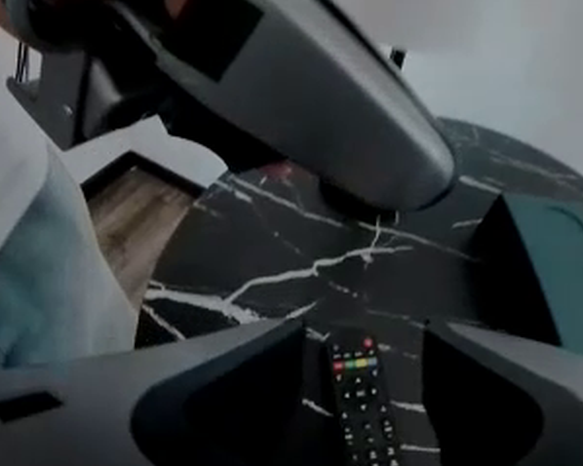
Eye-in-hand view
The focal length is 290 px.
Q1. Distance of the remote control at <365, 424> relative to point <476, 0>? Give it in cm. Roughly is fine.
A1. Approximately 63 cm.

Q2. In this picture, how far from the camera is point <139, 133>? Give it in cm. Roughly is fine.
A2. 148 cm or so.

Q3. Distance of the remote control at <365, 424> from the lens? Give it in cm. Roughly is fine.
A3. 20 cm or so.

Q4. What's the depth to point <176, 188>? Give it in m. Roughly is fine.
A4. It's 1.60 m away.

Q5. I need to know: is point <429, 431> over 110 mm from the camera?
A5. Yes

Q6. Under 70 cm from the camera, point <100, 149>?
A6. No

